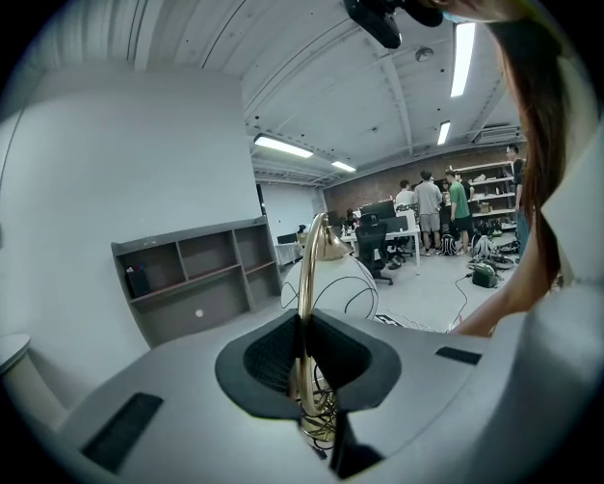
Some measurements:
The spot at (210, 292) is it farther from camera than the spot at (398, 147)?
no
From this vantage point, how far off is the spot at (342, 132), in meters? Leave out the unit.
2.36
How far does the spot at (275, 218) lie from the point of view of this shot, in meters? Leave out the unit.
4.03
